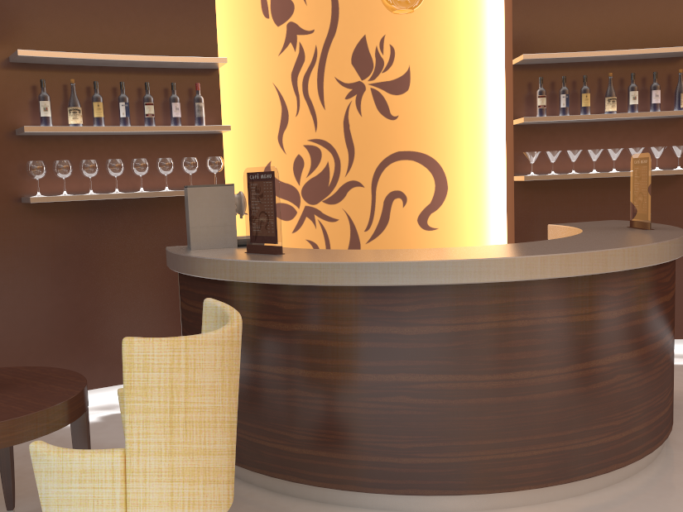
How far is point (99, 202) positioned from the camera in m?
4.83

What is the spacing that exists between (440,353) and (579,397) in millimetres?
663

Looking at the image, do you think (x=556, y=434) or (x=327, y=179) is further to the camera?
(x=327, y=179)

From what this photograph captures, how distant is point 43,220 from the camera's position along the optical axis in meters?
4.64

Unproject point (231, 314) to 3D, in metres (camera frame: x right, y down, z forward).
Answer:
(-0.38, 0.20, 2.54)

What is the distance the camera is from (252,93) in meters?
5.94

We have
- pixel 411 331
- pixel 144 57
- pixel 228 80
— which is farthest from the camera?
pixel 228 80

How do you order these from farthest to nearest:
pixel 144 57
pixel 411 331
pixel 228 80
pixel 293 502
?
pixel 228 80 > pixel 144 57 > pixel 293 502 > pixel 411 331

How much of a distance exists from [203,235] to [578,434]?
81.7 inches

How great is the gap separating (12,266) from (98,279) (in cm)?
55

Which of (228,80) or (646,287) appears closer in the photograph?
(646,287)

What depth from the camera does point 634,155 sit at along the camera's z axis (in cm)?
418

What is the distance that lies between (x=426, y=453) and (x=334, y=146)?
138 inches

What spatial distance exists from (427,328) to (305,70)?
3.54 meters

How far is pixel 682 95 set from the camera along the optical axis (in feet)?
17.8

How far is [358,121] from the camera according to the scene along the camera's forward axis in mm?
6142

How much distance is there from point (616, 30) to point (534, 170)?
1187 mm

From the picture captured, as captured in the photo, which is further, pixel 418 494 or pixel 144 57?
pixel 144 57

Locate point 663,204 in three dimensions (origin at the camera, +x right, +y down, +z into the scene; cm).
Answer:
(245, -39, 569)

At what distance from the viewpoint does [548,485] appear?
3177 millimetres

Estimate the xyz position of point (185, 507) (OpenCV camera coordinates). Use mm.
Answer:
(-479, 774, 2234)

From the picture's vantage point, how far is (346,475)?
10.4 feet

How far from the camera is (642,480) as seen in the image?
135 inches
